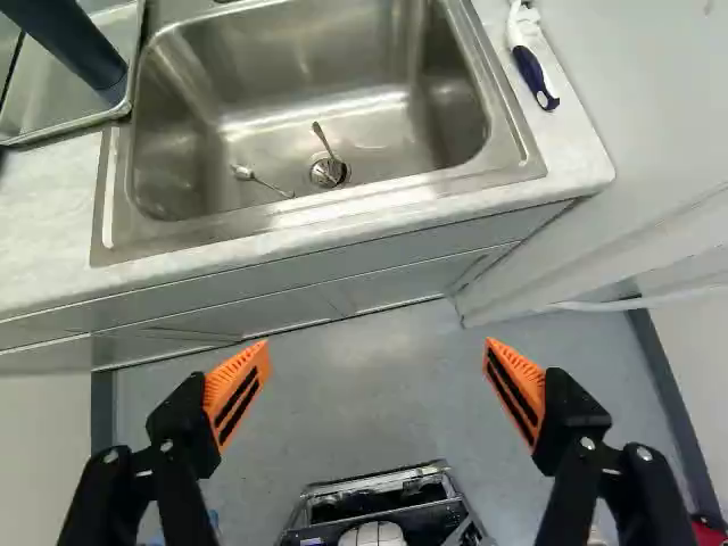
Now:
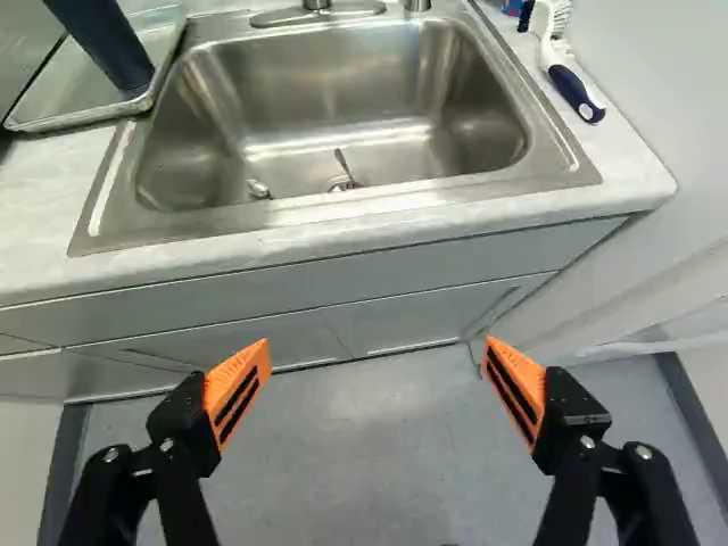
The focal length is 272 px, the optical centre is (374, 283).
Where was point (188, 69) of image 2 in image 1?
[155, 55]
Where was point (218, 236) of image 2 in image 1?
[218, 242]
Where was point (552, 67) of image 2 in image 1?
[516, 48]
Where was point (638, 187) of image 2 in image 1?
[580, 176]
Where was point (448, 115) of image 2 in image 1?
[425, 81]
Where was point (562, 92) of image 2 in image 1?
[524, 75]
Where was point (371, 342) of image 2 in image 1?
[361, 304]
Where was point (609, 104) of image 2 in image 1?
[565, 86]
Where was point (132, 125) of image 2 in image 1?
[117, 131]
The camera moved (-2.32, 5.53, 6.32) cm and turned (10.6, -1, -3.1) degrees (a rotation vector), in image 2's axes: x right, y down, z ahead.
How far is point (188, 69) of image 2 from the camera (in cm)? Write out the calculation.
In image 1: (155, 55)
Lens distortion: too large to triangulate
Depth ≈ 47.9 cm
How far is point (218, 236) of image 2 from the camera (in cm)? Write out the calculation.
In image 1: (218, 242)
Lens distortion: small
Without the rotation = (218, 242) rotated by (-10.6, 1, 3.1) degrees = (227, 285)
Disparity in y = 285 − 236 = 49 px
Pixels from centre = 285 − 283 = 2 px
Depth = (focal length × move down − pixels from centre × move ahead) ÷ disparity = (272 × 5.53 − 2 × 6.32) ÷ 49 = (1504.16 − 12.64) ÷ 49 = 1491.52 ÷ 49 = 30.4 cm
